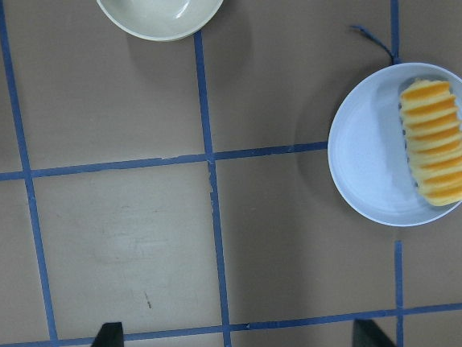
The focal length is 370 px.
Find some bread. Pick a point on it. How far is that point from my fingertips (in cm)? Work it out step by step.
Where the fingertips would meet: at (235, 328), depth ≈ 16.0 cm
Bread: at (435, 140), depth ≈ 44.0 cm
Forward = object depth - fingertip depth = 44.0 - 16.0 = 28.0 cm
Right of the fingertips ≈ 25.7 cm
Down from the fingertips ≈ -12.0 cm
Straight-line distance = sqrt(forward^2 + right^2 + down^2) = sqrt(28.0^2 + 25.7^2 + (-12.0)^2) = 39.9 cm
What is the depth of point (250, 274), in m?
0.511
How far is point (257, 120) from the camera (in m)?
0.480
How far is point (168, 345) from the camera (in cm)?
52.7
